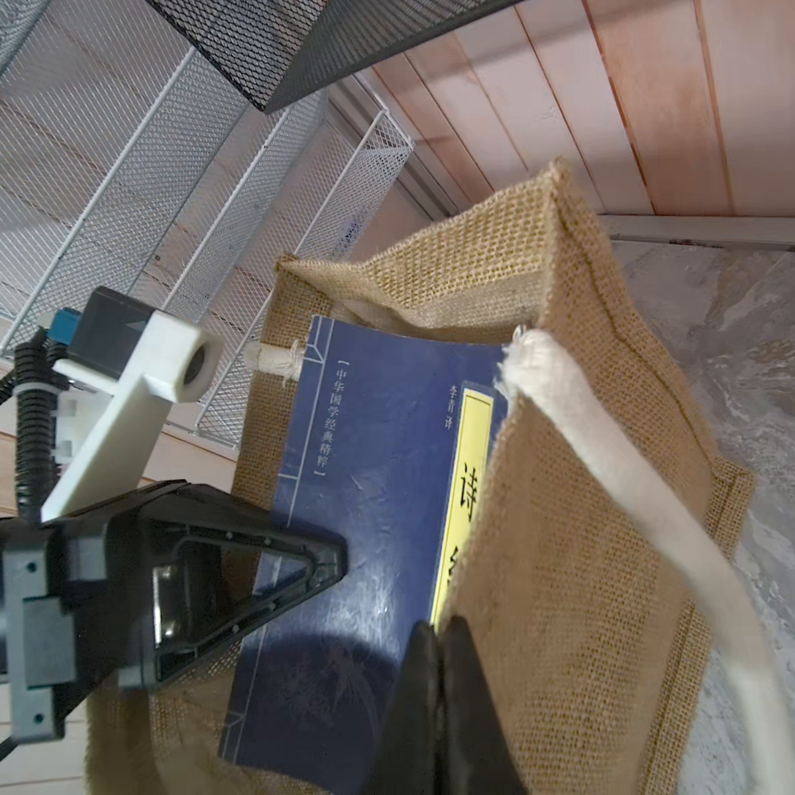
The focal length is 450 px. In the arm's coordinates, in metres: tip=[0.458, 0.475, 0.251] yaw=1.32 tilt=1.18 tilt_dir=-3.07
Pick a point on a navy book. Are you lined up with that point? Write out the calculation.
Navy book: pixel (399, 412)
Where the gripper would land if lowered vertically: (698, 694)
Offset right in the image ≈ -0.042 m
Offset up in the image ≈ 0.082 m
Image right, in the arm's axes = (cos(yaw), sin(yaw)) = (cos(1.32), sin(1.32)) = (0.248, 0.969)
Image up, in the arm's axes = (-sin(yaw), cos(yaw)) = (-0.969, 0.248)
Move = offset right * image right + offset up * image up = -0.042 * (0.248, 0.969) + 0.082 * (-0.969, 0.248) = (-0.090, -0.020) m
New position = tip + move = (0.458, 0.475) + (-0.090, -0.020) = (0.368, 0.455) m
Distance to move = sqrt((-0.090)^2 + (-0.020)^2) = 0.092 m
Lined up (within 0.02 m)? 0.092 >= 0.02, so no
